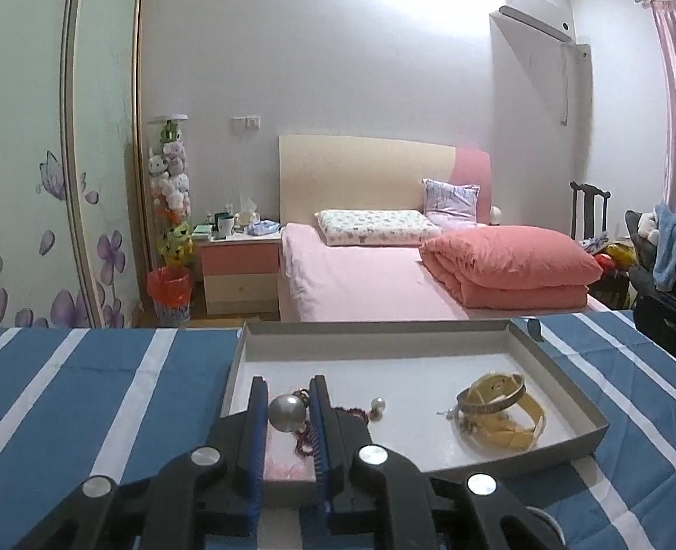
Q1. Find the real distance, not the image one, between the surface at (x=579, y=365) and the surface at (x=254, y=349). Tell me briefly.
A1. Looks like 0.41m.

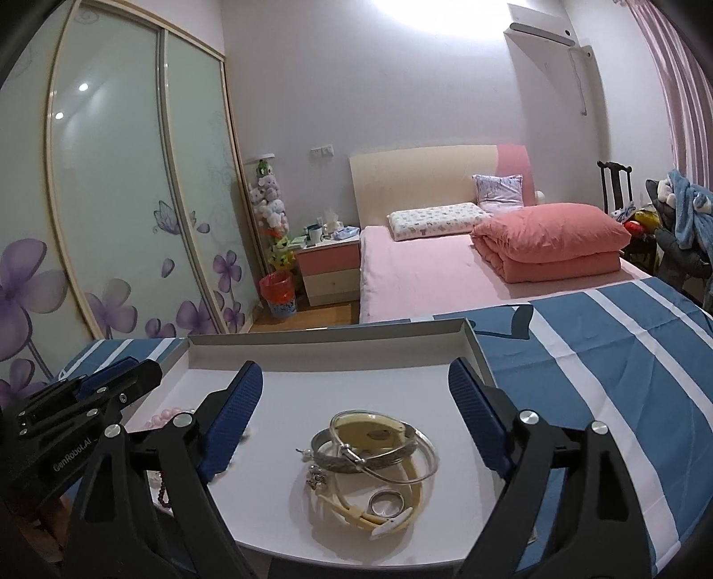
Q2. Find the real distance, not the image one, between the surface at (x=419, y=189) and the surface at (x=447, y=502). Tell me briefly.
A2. Looks like 2.04m.

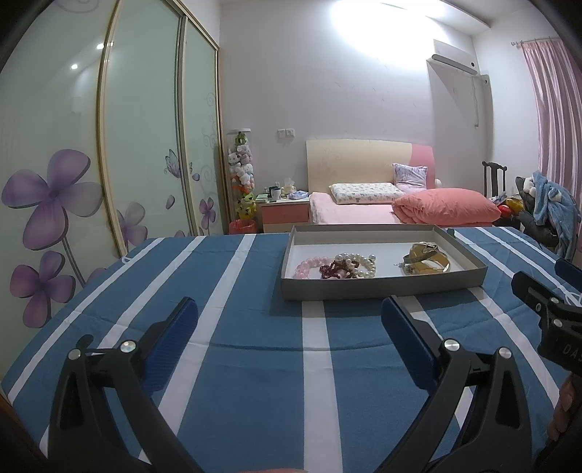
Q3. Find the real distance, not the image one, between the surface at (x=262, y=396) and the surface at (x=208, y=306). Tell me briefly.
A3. Looks like 0.16m.

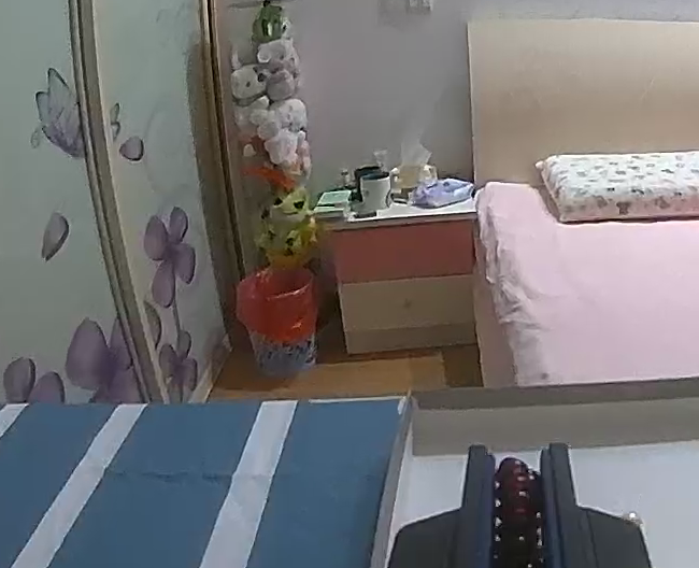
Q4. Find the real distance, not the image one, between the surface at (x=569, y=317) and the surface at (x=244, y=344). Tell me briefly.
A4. Looks like 1.34m.

